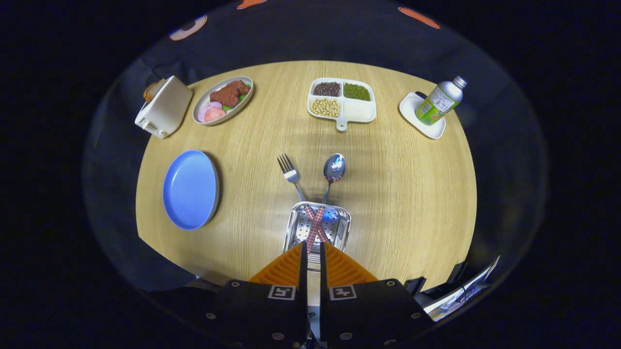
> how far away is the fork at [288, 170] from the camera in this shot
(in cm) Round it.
approx. 29 cm
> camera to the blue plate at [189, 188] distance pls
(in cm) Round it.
approx. 29 cm
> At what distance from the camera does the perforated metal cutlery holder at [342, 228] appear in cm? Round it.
approx. 26 cm
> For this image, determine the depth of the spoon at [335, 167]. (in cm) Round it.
approx. 27 cm
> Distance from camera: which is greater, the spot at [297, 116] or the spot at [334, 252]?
the spot at [297, 116]
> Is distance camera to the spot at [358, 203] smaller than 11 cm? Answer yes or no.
no
